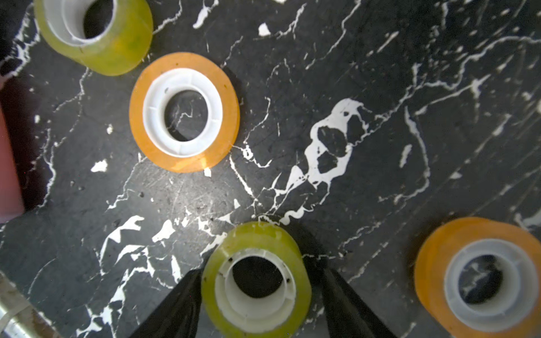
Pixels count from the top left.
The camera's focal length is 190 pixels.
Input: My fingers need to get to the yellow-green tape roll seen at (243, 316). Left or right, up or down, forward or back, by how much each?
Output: 0.4 in left / 0.2 in down / 0.5 in back
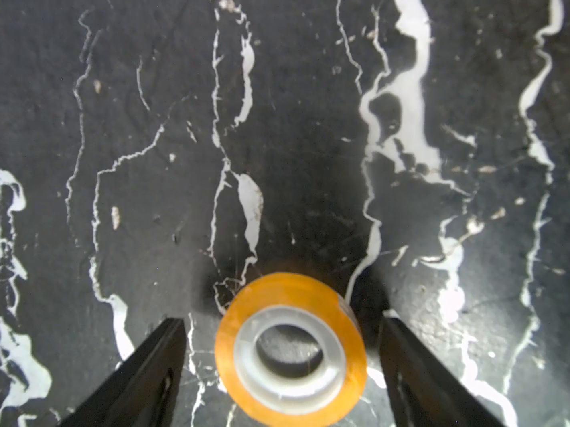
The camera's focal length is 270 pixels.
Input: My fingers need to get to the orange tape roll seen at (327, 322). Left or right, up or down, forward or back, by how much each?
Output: 0.5 in right / 0.8 in up / 0.4 in back
